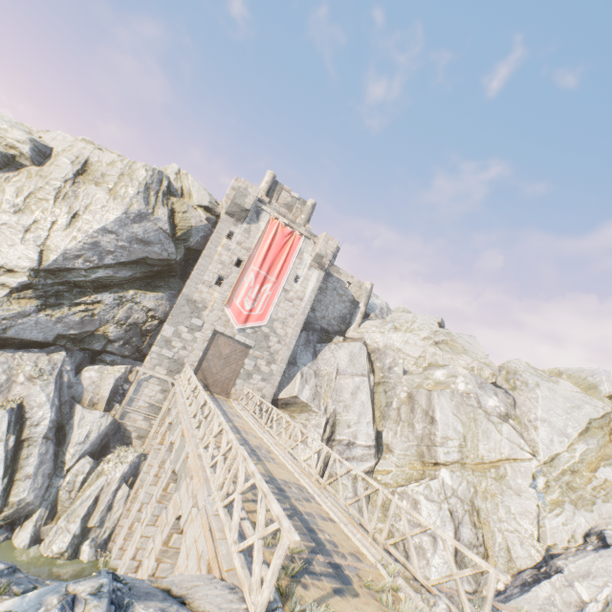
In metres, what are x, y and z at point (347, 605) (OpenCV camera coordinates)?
(0.66, 4.79, 4.89)

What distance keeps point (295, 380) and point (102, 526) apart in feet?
45.3

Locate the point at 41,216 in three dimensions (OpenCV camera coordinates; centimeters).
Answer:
(-1558, -527, 1803)

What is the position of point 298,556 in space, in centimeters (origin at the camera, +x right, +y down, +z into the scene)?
(-13, 466, 571)

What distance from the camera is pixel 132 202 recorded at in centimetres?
1984

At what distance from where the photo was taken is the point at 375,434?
22.8 m

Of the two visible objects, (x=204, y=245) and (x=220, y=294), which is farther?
(x=204, y=245)

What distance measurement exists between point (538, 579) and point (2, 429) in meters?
25.7

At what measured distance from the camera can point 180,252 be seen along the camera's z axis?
2216cm

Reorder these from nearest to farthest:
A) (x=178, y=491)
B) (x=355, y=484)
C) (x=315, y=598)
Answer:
(x=315, y=598)
(x=178, y=491)
(x=355, y=484)

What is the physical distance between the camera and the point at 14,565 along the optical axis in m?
3.28

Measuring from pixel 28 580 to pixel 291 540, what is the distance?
2721 millimetres

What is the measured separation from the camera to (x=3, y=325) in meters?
16.0

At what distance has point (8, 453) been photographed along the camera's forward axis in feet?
46.9

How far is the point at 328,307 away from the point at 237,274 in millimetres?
9903

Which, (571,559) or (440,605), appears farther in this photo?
(571,559)

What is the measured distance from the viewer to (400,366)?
88.8 ft

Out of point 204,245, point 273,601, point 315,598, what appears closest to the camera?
point 273,601

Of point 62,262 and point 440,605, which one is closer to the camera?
point 440,605

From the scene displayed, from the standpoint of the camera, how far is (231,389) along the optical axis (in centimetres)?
2181

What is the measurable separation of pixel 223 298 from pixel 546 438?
22.9m

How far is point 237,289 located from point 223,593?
62.9ft

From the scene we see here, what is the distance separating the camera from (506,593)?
14.1m
